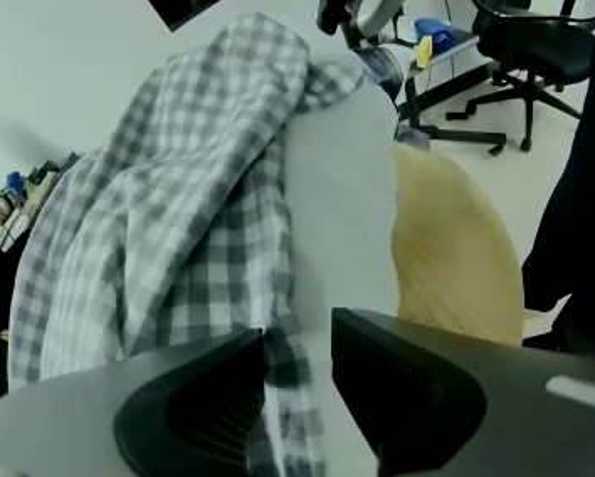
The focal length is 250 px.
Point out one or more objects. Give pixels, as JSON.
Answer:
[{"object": "cloth", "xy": [283, 326]}]

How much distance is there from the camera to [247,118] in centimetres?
13.7

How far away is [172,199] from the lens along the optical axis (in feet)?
0.411

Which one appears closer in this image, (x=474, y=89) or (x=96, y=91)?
(x=96, y=91)

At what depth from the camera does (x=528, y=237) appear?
2.601 feet

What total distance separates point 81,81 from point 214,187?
4.114 ft

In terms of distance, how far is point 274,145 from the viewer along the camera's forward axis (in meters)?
0.147

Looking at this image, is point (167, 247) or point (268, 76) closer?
point (167, 247)

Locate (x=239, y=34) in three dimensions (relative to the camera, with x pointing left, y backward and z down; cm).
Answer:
(5.1, -17.1, -17.3)

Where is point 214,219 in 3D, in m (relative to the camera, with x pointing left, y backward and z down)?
(0.043, -0.126, -0.009)

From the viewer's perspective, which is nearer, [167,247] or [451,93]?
[167,247]

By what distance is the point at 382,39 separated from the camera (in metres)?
0.625

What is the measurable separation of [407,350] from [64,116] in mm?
1471

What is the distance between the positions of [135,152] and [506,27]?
47.54 inches

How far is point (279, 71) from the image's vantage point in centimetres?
17.1

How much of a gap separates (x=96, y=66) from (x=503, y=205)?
5.887 ft

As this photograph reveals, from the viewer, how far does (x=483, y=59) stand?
1083 mm

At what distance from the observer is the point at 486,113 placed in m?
1.069
